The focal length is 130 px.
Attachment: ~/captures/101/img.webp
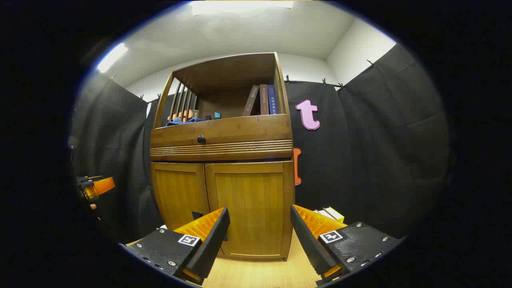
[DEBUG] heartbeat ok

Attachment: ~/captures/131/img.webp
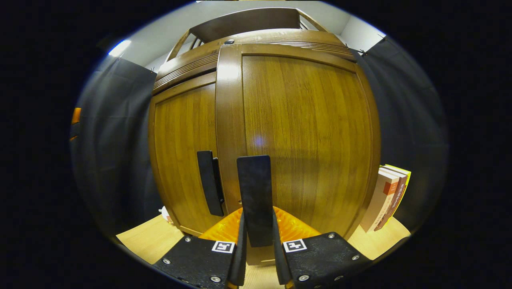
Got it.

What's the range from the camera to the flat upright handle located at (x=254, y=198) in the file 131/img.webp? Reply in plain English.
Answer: From the lens, the flat upright handle located at (x=254, y=198) in the file 131/img.webp is about 0.124m away.
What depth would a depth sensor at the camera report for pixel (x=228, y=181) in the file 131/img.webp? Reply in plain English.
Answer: The depth of pixel (x=228, y=181) in the file 131/img.webp is 0.186m.
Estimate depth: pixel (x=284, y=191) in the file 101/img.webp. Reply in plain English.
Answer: Seen from the camera, pixel (x=284, y=191) in the file 101/img.webp lies at a depth of 0.362m.
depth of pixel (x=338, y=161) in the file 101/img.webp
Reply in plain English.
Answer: The depth of pixel (x=338, y=161) in the file 101/img.webp is 0.872m.
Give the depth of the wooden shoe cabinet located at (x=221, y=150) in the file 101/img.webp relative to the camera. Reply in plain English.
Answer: The z-distance from the camera to the wooden shoe cabinet located at (x=221, y=150) in the file 101/img.webp is 0.385m.
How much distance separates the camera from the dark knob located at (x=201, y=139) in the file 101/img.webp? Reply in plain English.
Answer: Along the camera's viewing axis, the dark knob located at (x=201, y=139) in the file 101/img.webp is 0.376m out.
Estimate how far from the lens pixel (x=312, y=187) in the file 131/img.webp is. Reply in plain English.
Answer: Looking through the camera, pixel (x=312, y=187) in the file 131/img.webp is about 0.209m away.
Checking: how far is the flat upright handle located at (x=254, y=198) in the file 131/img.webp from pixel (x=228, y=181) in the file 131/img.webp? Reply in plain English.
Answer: In the real scene, the flat upright handle located at (x=254, y=198) in the file 131/img.webp and pixel (x=228, y=181) in the file 131/img.webp are separated by 0.074m, point to point.
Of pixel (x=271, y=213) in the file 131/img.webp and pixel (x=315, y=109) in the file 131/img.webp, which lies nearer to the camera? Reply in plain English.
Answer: Between pixel (x=271, y=213) in the file 131/img.webp and pixel (x=315, y=109) in the file 131/img.webp, the one more in the foreground is pixel (x=271, y=213) in the file 131/img.webp.
